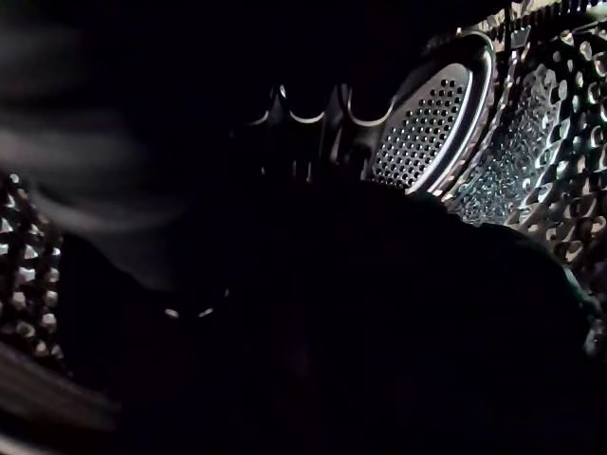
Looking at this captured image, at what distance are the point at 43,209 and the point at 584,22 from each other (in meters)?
0.52

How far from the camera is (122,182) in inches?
3.05

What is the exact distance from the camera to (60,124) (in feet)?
0.20

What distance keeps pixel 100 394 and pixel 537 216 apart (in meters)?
0.47

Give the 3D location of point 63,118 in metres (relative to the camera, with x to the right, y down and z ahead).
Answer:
(-0.049, -0.026, 0.062)

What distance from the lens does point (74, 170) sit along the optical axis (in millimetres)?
71

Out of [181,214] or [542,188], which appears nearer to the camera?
[181,214]

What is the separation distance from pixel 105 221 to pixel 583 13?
0.50m

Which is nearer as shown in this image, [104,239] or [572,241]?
[104,239]

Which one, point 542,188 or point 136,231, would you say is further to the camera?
point 542,188

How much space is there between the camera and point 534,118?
37.0 cm

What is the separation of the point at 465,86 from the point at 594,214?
21.0 centimetres

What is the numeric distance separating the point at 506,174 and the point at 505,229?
36.6 centimetres

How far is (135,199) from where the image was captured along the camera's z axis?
8.1 centimetres

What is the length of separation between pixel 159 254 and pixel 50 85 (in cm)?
4.9

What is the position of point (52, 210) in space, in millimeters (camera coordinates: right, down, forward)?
(-64, -9, 78)

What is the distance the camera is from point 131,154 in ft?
0.24

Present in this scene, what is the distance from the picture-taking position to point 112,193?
0.08 meters

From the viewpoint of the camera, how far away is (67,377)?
10.0 cm

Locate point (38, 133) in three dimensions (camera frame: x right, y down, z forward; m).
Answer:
(-0.054, -0.024, 0.062)

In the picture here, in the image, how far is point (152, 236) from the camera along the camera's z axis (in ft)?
0.29

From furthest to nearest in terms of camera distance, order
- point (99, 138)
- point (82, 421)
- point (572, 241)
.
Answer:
point (572, 241), point (82, 421), point (99, 138)

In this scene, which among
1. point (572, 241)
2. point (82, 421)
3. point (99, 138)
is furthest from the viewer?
point (572, 241)
